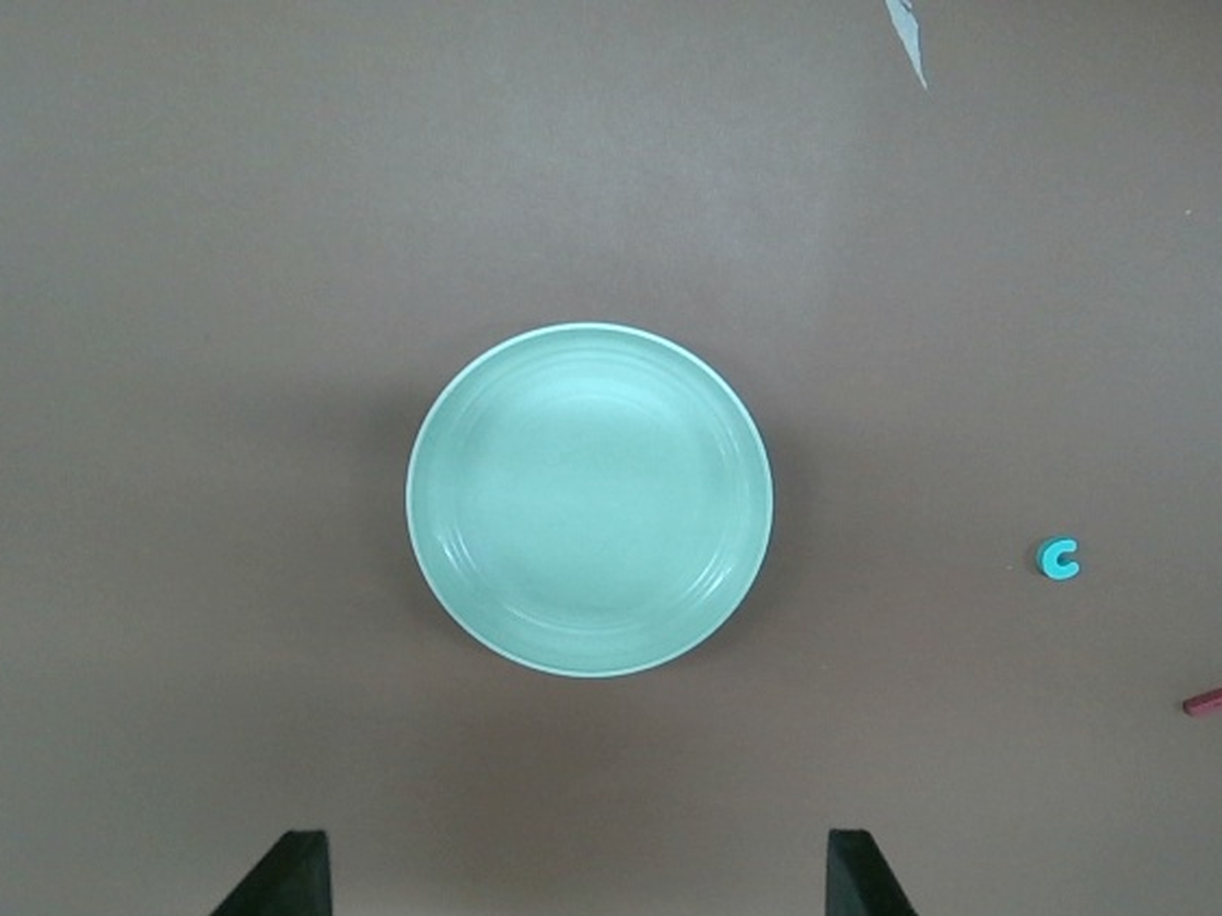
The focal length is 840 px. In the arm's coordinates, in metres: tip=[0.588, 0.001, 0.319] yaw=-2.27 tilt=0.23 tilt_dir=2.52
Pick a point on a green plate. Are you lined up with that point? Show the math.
Green plate: at (591, 478)
Spot straight below the gripper: (602, 466)
Gap right in the picture ≈ -0.006 m
Gap up in the picture ≈ -0.007 m
Picture right, in the arm's axes = (cos(yaw), sin(yaw)) = (cos(-2.27), sin(-2.27)) = (-0.644, -0.765)
Picture up, in the arm's axes = (-sin(yaw), cos(yaw)) = (0.765, -0.644)
Move = gap right · picture right + gap up · picture up = -0.006 · (-0.644, -0.765) + (-0.007) · (0.765, -0.644) = (-0.001, 0.009) m
Goal = tip + move = (0.588, 0.001) + (-0.001, 0.009) = (0.587, 0.010) m
Distance to move = √((-0.001)² + 0.009²) = 0.009 m
Lined up (within 0.02 m)? 0.009 < 0.02, so yes
